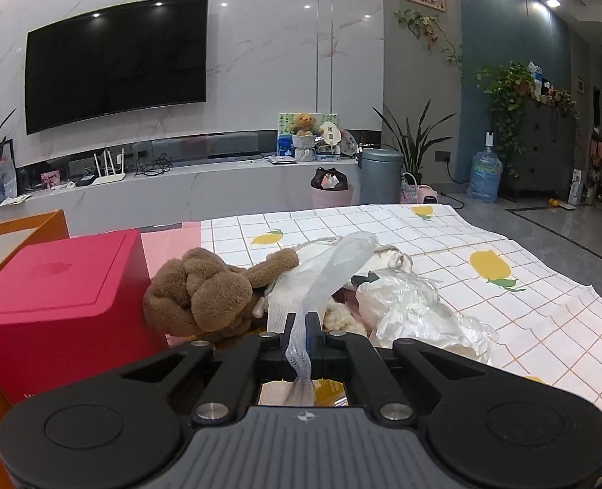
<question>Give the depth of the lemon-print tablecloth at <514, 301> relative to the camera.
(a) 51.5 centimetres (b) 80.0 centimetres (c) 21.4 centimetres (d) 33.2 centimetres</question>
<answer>(d) 33.2 centimetres</answer>
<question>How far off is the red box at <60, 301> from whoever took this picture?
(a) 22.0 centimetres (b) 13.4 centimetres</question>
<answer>(b) 13.4 centimetres</answer>
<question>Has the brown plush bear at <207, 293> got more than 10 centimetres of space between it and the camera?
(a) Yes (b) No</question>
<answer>(a) Yes</answer>
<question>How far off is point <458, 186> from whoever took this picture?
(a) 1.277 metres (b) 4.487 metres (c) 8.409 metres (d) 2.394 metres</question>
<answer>(d) 2.394 metres</answer>
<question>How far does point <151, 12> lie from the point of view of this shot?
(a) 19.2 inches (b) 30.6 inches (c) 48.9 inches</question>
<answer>(c) 48.9 inches</answer>
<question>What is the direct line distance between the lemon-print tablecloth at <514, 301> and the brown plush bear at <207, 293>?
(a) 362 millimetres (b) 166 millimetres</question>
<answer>(a) 362 millimetres</answer>
